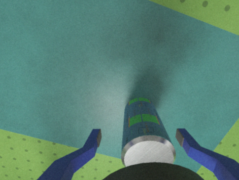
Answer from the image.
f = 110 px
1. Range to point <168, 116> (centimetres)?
24.2
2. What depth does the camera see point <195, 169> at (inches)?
11.2
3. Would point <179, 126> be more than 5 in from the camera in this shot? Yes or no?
yes
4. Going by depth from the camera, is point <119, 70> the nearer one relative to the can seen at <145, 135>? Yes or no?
no
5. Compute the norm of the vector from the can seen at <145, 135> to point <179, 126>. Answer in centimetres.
17.0
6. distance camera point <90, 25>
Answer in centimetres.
20.3
